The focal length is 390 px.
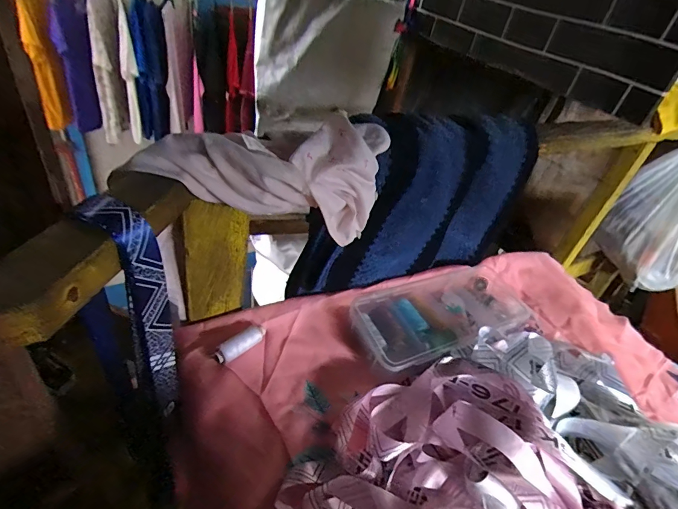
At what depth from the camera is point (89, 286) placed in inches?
9.54

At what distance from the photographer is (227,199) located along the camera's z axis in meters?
0.338

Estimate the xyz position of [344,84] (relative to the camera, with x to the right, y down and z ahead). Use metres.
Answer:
(0.016, -0.521, 1.194)

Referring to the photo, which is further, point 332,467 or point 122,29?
point 122,29

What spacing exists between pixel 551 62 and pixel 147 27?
63.28 inches

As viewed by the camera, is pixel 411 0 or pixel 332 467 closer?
pixel 332 467

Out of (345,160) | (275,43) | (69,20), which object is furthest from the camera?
(69,20)

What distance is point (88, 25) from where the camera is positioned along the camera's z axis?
4.974 ft

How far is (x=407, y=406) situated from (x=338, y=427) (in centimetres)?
7.8

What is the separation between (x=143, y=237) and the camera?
265 millimetres

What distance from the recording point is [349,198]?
1.231 ft

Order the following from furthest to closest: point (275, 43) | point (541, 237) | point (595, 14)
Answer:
point (541, 237), point (275, 43), point (595, 14)

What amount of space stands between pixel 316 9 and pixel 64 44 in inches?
46.70

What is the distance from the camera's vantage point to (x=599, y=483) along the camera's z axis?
1.257ft

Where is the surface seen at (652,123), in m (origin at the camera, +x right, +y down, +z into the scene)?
(0.578, -0.241, 0.719)

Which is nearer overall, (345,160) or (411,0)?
(345,160)

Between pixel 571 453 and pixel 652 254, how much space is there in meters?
0.915

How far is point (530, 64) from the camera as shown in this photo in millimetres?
861

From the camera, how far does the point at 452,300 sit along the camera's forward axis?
0.571m

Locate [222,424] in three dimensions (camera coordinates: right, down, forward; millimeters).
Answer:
(-117, 171, 393)

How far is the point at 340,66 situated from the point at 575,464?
109.9cm

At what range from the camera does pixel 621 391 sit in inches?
18.65
